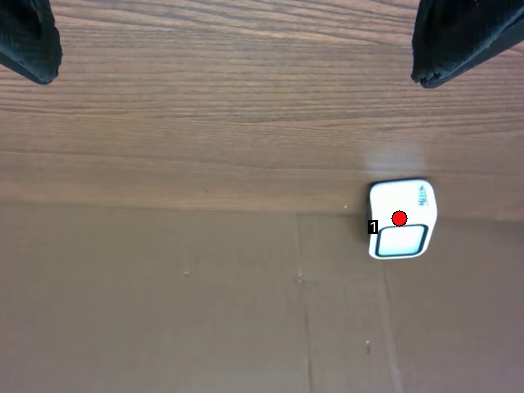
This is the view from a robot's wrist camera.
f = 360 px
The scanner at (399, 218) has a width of 10 centimeters.
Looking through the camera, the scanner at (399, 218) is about 51 centimeters away.
